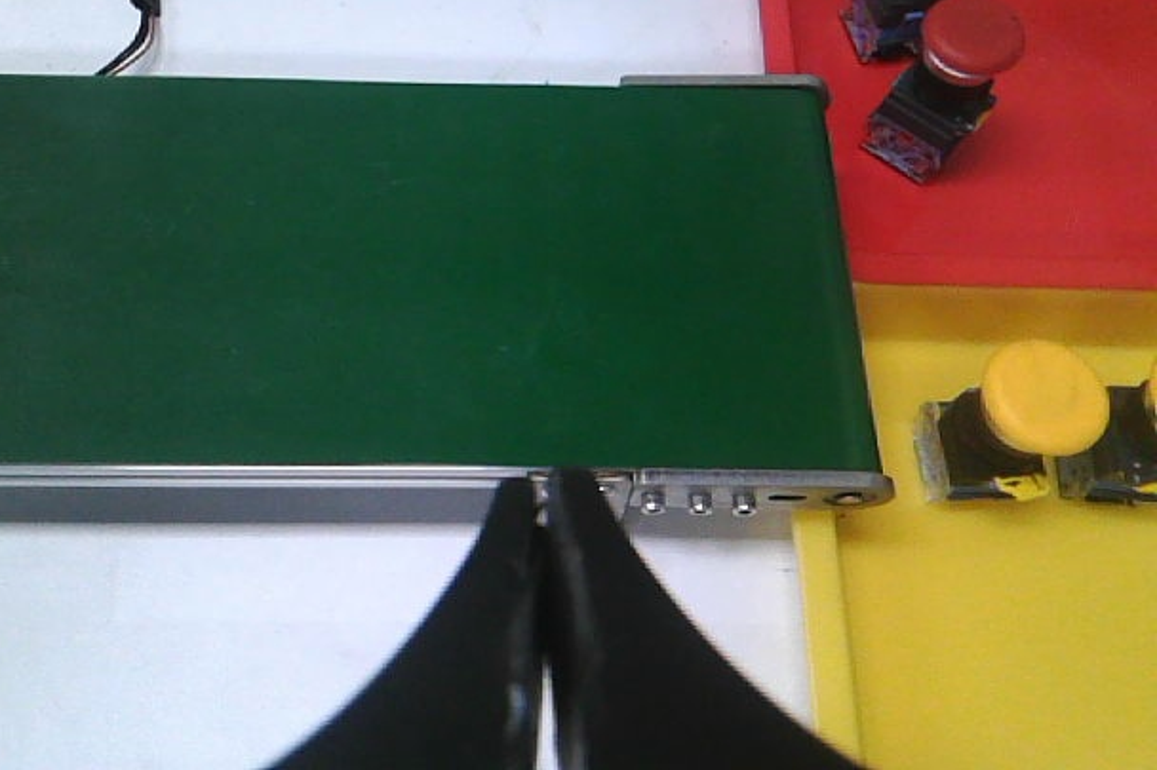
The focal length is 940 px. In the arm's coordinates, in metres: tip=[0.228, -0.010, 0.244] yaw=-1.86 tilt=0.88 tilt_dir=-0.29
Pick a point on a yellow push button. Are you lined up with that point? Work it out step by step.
Yellow push button: pixel (1045, 398)
Spot straight below the gripper: (568, 726)
Offset right in the picture: about 0.151 m
Offset up in the picture: about 0.085 m
Picture right, in the arm's axes = (cos(yaw), sin(yaw)) = (cos(-1.86), sin(-1.86)) = (-0.285, -0.958)
Picture up, in the arm's axes = (-sin(yaw), cos(yaw)) = (0.958, -0.285)
Move = offset right * picture right + offset up * picture up = 0.151 * (-0.285, -0.958) + 0.085 * (0.958, -0.285) = (0.038, -0.169) m
Target = tip + move = (0.228, -0.010) + (0.038, -0.169) = (0.266, -0.179) m
Length of the move = sqrt(0.038^2 + (-0.169)^2) = 0.173 m
Lined up (within 0.02 m)? 0.173 >= 0.02, so no
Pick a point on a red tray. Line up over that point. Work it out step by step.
Red tray: pixel (1045, 200)
Spot straight below the gripper: (568, 726)
Offset right in the picture: about 0.216 m
Offset up in the picture: about 0.208 m
Picture right, in the arm's axes = (cos(yaw), sin(yaw)) = (cos(-1.86), sin(-1.86)) = (-0.285, -0.958)
Picture up, in the arm's axes = (-sin(yaw), cos(yaw)) = (0.958, -0.285)
Move = offset right * picture right + offset up * picture up = 0.216 * (-0.285, -0.958) + 0.208 * (0.958, -0.285) = (0.138, -0.266) m
Target = tip + move = (0.228, -0.010) + (0.138, -0.266) = (0.366, -0.276) m
Length of the move = sqrt(0.138^2 + (-0.266)^2) = 0.300 m
Lined up before the move (within 0.02 m)? 0.300 >= 0.02, so no
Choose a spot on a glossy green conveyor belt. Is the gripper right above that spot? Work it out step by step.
Glossy green conveyor belt: pixel (198, 270)
Spot straight below the gripper: (568, 726)
Offset right in the picture: about -0.121 m
Offset up in the picture: about 0.135 m
Picture right, in the arm's axes = (cos(yaw), sin(yaw)) = (cos(-1.86), sin(-1.86)) = (-0.285, -0.958)
Picture up, in the arm's axes = (-sin(yaw), cos(yaw)) = (0.958, -0.285)
Move = offset right * picture right + offset up * picture up = -0.121 * (-0.285, -0.958) + 0.135 * (0.958, -0.285) = (0.164, 0.077) m
Target = tip + move = (0.228, -0.010) + (0.164, 0.077) = (0.392, 0.067) m
Length of the move = sqrt(0.164^2 + 0.077^2) = 0.181 m
Lined up (within 0.02 m)? 0.181 >= 0.02, so no
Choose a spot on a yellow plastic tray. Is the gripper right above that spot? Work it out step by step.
Yellow plastic tray: pixel (980, 632)
Spot straight below the gripper: (568, 726)
Offset right in the picture: about 0.145 m
Offset up in the picture: about 0.029 m
Picture right, in the arm's axes = (cos(yaw), sin(yaw)) = (cos(-1.86), sin(-1.86)) = (-0.285, -0.958)
Picture up, in the arm's axes = (-sin(yaw), cos(yaw)) = (0.958, -0.285)
Move = offset right * picture right + offset up * picture up = 0.145 * (-0.285, -0.958) + 0.029 * (0.958, -0.285) = (-0.014, -0.147) m
Target = tip + move = (0.228, -0.010) + (-0.014, -0.147) = (0.214, -0.157) m
Length of the move = sqrt((-0.014)^2 + (-0.147)^2) = 0.148 m
Lined up (within 0.02 m)? 0.148 >= 0.02, so no
